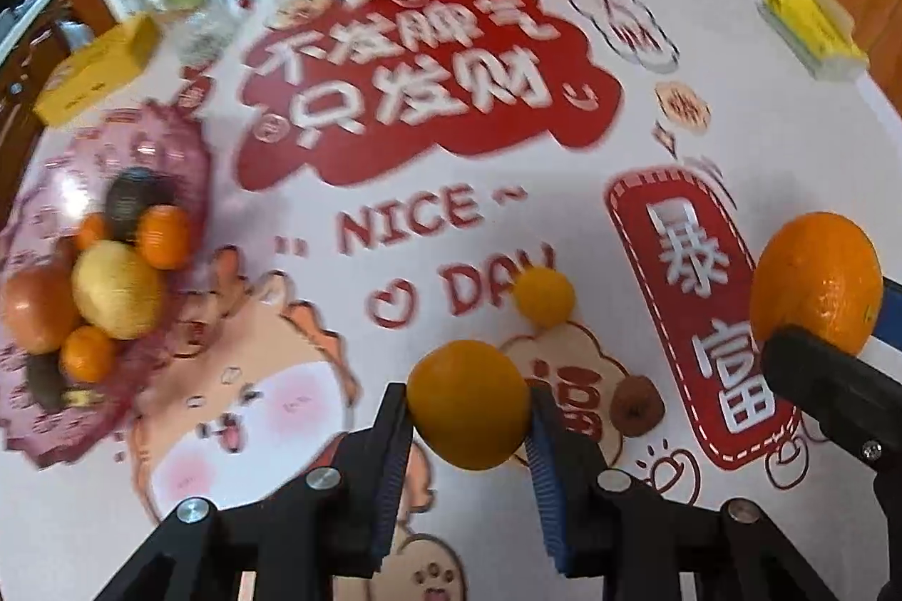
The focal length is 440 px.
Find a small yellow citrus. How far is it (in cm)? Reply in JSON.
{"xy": [542, 294], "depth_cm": 23.0}
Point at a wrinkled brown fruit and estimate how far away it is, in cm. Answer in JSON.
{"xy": [635, 407], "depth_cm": 20.4}
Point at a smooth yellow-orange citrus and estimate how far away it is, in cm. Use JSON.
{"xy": [470, 405], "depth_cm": 10.6}
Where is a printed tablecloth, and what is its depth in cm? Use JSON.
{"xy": [416, 594], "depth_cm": 19.3}
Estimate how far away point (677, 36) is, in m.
0.36
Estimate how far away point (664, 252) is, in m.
0.26
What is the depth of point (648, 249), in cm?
26.6
